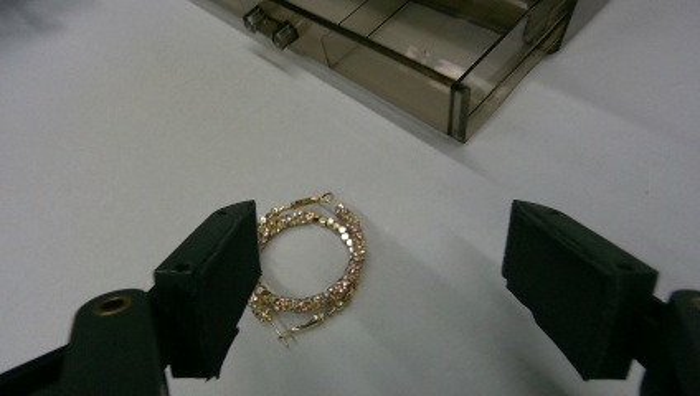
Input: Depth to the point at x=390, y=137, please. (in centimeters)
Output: Roughly 15.3 cm from the viewpoint.
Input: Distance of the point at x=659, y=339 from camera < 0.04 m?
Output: no
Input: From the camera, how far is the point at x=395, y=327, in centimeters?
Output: The depth is 11.4 cm.
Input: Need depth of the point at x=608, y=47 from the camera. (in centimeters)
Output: The point at x=608, y=47 sits about 15.8 cm away.
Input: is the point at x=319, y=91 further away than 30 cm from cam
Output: no
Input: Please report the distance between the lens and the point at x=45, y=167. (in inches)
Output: It's about 7.2 in away.
